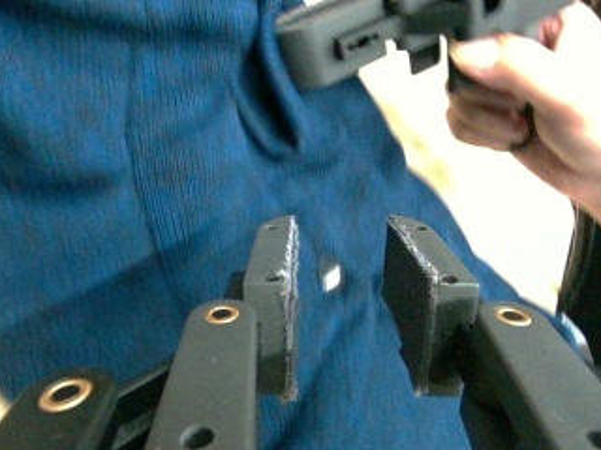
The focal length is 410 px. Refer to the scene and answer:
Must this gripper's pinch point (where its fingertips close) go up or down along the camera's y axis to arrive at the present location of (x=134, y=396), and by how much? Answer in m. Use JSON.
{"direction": "down", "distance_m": 0.018}

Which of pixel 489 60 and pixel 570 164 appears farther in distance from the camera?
pixel 570 164

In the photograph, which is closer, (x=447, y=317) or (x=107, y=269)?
(x=447, y=317)

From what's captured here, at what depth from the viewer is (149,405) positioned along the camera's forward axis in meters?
0.06

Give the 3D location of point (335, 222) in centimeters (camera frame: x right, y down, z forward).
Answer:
(1.4, -0.1, 17.0)

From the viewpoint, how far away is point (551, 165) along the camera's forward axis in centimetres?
22.3

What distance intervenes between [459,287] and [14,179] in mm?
104

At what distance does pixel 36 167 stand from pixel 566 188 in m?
0.25

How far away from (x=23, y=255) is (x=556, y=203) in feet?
1.36

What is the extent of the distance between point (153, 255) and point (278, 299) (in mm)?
49

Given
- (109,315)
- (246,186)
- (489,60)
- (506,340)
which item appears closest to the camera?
(506,340)

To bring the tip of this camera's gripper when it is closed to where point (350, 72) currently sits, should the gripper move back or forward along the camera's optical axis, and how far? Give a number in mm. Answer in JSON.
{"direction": "forward", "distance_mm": 46}

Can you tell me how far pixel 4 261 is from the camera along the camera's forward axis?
95 mm

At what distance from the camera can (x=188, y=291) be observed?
10.9 centimetres

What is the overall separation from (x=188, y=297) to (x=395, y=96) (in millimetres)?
221

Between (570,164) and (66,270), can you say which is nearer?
(66,270)

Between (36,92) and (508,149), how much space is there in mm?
222

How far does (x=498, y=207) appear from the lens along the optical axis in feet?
0.98

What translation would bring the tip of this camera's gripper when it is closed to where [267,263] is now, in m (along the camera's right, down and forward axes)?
(-0.018, 0.000, -0.033)

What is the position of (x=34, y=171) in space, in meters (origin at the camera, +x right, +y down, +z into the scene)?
(-0.068, -0.014, 0.105)

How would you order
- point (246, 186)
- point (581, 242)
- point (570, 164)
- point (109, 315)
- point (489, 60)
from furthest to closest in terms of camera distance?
1. point (581, 242)
2. point (570, 164)
3. point (489, 60)
4. point (246, 186)
5. point (109, 315)

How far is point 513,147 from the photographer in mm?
225

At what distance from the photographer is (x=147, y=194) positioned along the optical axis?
11.3cm

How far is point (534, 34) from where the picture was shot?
18.7 centimetres

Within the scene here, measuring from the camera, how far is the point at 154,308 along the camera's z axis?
0.336 ft

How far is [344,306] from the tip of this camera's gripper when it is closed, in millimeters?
38

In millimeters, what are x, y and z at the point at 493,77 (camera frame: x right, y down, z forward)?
(84, -65, 176)
